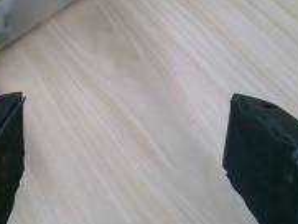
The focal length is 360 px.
Camera-to-point (277, 12) range? Use inches. Digits only.

11.1

is point (127, 12) nearer to camera compared to point (187, 117)
Yes or no?

No.

How do point (110, 196) and point (249, 114) compare, which is closer to the camera?

point (249, 114)

